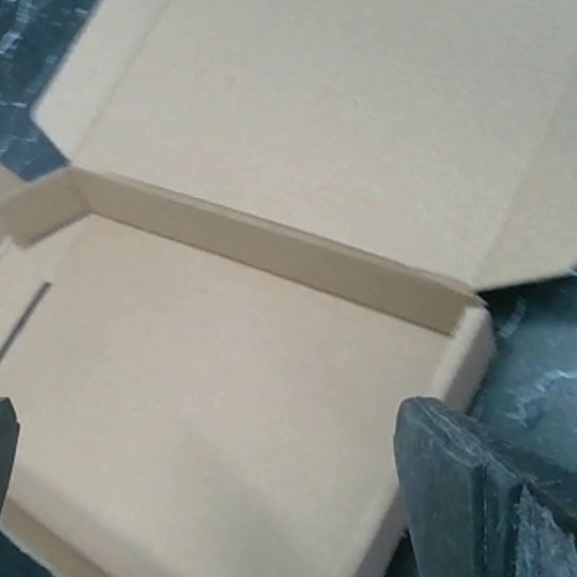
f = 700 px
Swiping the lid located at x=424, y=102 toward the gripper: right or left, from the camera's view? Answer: Left.
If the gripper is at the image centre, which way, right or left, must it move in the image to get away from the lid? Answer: Left.
